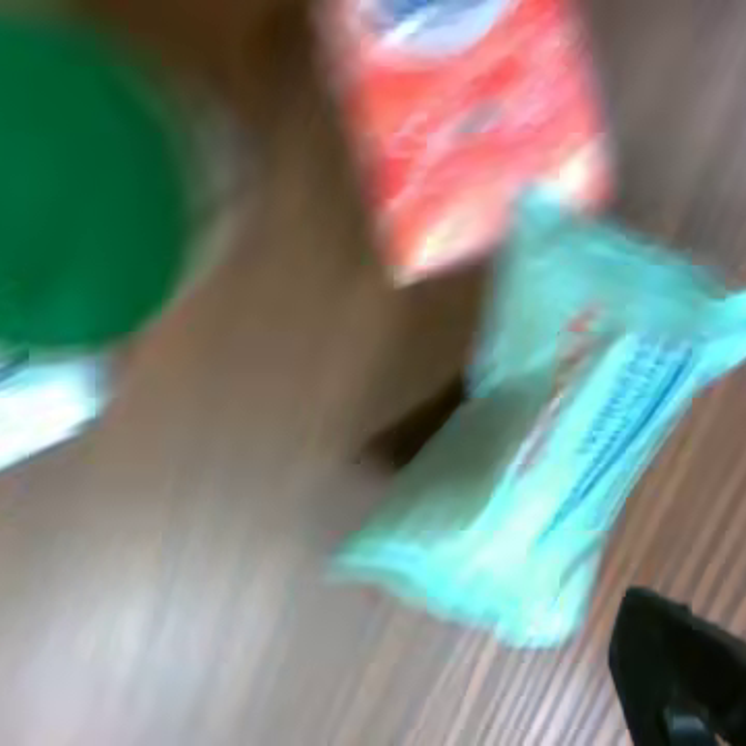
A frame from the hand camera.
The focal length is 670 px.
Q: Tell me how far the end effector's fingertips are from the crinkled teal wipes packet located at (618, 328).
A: I estimate 11.7 cm.
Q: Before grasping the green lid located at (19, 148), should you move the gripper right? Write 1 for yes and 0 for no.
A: 0
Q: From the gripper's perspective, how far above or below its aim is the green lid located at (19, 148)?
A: The green lid located at (19, 148) is 5.7 cm up.
